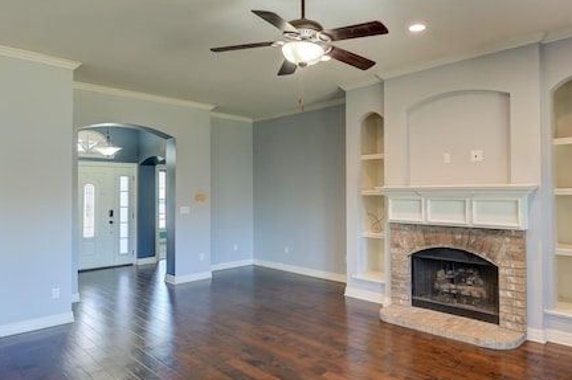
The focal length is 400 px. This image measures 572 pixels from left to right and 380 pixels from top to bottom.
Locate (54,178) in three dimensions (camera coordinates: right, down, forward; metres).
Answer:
(-2.72, -0.15, 5.11)

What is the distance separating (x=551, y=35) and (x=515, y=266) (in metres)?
2.42

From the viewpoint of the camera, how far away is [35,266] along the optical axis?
499 centimetres

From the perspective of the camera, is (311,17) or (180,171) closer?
(311,17)

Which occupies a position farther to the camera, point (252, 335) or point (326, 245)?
point (326, 245)

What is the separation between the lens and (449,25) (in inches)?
148

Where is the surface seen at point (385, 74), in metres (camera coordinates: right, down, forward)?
(1.36, -1.55, 5.29)

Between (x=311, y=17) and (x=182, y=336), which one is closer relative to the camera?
(x=311, y=17)

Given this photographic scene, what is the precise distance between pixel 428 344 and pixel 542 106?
2725mm

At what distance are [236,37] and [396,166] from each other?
2572 mm

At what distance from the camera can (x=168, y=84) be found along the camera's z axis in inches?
238

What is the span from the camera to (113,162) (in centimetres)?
920

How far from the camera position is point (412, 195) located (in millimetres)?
4951

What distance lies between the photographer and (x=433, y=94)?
484 centimetres

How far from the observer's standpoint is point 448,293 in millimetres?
4830

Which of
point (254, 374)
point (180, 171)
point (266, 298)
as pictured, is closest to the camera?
point (254, 374)

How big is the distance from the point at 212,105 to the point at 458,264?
16.4ft

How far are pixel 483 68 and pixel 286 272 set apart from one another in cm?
519

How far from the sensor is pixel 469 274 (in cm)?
465

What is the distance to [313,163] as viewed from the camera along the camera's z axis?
298 inches

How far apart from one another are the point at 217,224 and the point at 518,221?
5738mm

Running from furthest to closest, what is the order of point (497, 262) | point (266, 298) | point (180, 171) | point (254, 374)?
point (180, 171)
point (266, 298)
point (497, 262)
point (254, 374)

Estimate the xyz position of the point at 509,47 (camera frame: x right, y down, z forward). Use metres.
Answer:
(2.40, -1.54, 4.09)
